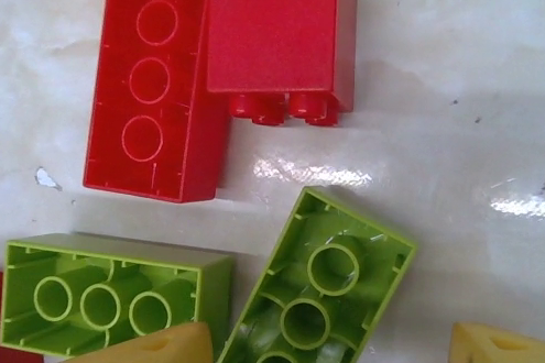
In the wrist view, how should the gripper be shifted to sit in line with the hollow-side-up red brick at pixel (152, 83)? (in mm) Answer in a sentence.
In the plane normal to the approach direction, the tool must move to align with the hollow-side-up red brick at pixel (152, 83) by 49 mm left and 45 mm up.
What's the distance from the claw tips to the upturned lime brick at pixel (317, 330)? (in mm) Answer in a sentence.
The separation between the fingertips and the upturned lime brick at pixel (317, 330) measures 23 mm.
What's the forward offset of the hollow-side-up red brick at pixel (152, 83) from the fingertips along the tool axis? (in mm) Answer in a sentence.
In the pointing direction, the distance still to close between the jaws and the hollow-side-up red brick at pixel (152, 83) is 51 mm.
